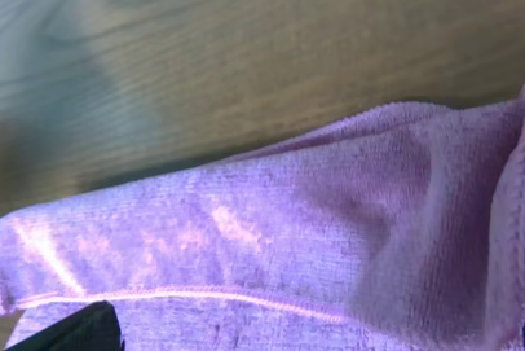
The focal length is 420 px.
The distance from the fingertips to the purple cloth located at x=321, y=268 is 6.2 cm.
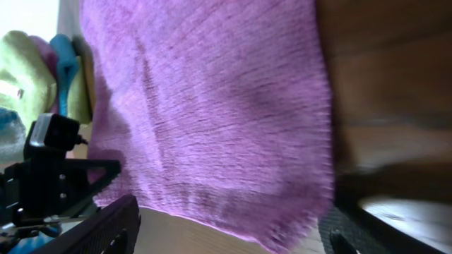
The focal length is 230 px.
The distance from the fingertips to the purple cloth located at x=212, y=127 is 5.5 cm.
